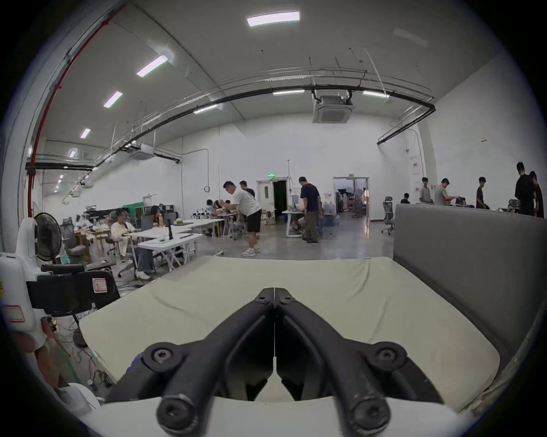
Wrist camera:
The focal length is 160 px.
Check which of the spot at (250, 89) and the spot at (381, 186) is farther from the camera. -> The spot at (381, 186) is farther.
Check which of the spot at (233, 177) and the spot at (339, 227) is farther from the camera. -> The spot at (233, 177) is farther.
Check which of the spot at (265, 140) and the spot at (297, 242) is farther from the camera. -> The spot at (265, 140) is farther.
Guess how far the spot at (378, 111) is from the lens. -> The depth is 546 cm.
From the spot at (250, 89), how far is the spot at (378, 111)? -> It's about 586 cm.
